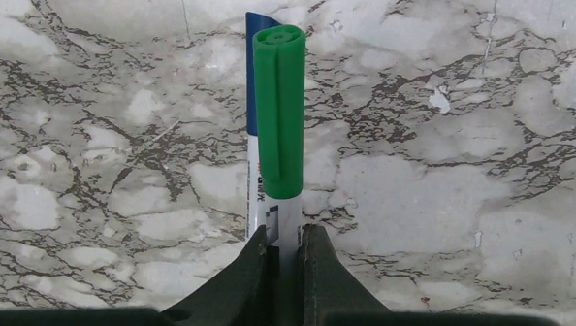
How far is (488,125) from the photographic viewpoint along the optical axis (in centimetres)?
15.1

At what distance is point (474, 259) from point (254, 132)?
101mm

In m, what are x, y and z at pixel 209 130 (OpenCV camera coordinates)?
(-0.030, -0.012, 0.165)

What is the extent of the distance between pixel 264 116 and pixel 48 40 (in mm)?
112

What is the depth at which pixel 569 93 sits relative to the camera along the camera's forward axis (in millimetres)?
144

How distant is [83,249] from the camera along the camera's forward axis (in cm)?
18.6

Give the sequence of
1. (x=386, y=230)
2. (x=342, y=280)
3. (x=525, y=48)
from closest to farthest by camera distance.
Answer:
(x=342, y=280) < (x=525, y=48) < (x=386, y=230)

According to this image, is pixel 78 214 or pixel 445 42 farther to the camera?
pixel 78 214

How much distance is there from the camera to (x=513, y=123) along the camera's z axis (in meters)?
0.149

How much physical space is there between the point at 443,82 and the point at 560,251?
0.082 m

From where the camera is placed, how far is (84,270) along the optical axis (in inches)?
7.43

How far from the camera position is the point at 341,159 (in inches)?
6.34

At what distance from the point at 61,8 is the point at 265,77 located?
0.358 feet

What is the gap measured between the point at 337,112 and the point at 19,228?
0.482ft

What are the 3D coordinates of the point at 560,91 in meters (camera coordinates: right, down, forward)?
(0.097, -0.025, 0.145)

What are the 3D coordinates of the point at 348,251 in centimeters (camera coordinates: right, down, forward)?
(2.5, 3.6, 17.0)

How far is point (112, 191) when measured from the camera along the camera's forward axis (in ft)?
0.582

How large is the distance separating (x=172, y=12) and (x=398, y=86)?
0.086 metres

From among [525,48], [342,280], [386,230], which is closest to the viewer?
[342,280]

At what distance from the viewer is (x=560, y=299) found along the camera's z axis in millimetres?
162

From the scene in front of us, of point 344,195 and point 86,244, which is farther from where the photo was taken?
point 86,244

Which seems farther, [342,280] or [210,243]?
[210,243]

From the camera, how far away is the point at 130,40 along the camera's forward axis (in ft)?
0.530
